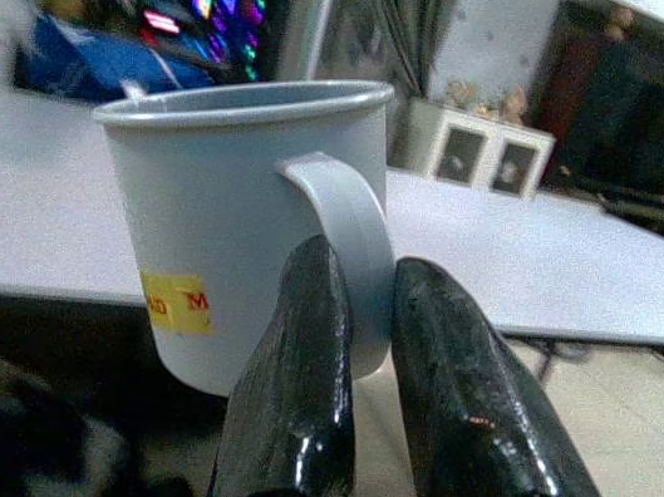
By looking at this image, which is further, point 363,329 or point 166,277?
point 166,277

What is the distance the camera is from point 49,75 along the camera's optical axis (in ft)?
3.09

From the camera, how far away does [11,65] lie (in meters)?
0.94

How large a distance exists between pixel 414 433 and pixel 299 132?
6.5 centimetres

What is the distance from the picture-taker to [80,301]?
288 millimetres

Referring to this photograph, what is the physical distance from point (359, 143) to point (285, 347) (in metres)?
0.07

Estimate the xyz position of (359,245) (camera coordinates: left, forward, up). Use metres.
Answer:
(-0.005, 0.094, 0.001)

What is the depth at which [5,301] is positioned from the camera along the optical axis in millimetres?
276

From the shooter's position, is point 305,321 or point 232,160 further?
point 232,160

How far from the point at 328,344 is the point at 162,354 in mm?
99

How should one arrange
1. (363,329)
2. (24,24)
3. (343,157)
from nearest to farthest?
(363,329), (343,157), (24,24)

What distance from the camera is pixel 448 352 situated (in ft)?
0.22

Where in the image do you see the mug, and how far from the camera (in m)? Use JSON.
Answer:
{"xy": [232, 216], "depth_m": 0.115}

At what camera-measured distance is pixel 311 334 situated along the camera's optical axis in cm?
6.8

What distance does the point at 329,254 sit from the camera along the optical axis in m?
0.09

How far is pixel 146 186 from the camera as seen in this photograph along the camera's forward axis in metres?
0.12

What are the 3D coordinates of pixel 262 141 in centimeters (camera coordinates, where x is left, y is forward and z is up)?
(1.4, 10.6, 2.2)
